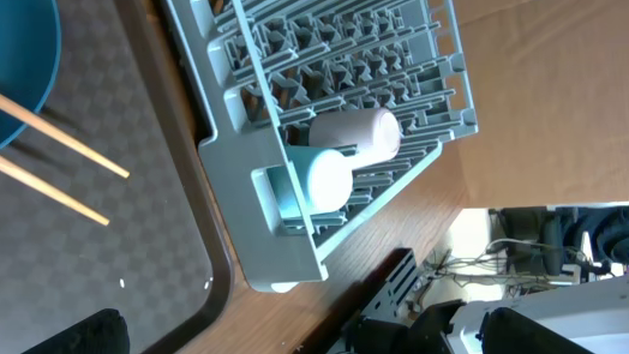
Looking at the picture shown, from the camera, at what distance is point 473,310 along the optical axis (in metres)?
0.409

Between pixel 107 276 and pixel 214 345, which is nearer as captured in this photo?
pixel 107 276

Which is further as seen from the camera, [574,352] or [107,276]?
[107,276]

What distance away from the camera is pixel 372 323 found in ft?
1.589

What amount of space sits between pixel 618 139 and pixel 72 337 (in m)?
0.880

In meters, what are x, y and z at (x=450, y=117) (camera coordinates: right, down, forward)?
(0.239, -0.105, 0.697)

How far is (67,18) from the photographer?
28.8cm

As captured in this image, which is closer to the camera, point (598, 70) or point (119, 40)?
point (119, 40)

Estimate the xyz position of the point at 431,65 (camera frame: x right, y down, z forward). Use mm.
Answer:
(199, -190, 677)

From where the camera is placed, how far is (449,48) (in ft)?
2.275

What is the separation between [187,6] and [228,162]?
13.0cm

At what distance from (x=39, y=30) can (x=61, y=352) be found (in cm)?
24.5

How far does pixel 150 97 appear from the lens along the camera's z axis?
333 millimetres

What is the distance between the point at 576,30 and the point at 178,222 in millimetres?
745

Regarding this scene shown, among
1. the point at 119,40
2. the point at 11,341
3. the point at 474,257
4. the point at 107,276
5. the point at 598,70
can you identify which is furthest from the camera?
the point at 474,257

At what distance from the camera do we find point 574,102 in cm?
73.6

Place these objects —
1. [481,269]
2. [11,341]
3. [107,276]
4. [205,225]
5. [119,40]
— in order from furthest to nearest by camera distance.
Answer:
1. [481,269]
2. [205,225]
3. [119,40]
4. [107,276]
5. [11,341]

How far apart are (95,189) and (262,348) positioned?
235 mm

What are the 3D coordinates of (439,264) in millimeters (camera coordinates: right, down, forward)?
(852, 598, 2658)

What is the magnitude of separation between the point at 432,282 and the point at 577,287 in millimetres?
2288

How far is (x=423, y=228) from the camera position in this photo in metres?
0.726

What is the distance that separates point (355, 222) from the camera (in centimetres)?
50.5

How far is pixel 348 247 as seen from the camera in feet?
1.768
